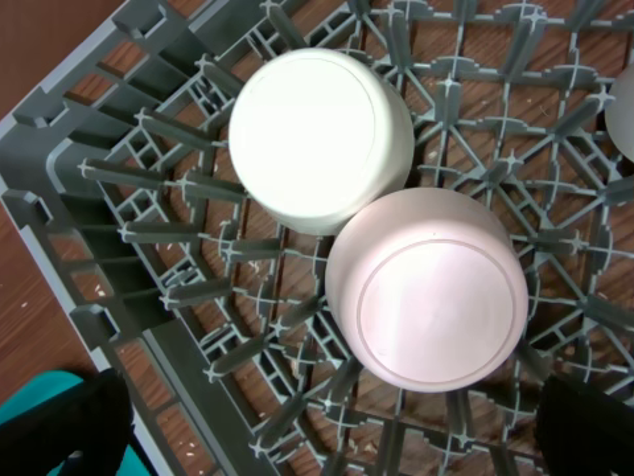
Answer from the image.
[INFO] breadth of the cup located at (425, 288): 0.099 m
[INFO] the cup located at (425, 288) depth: 0.217 m
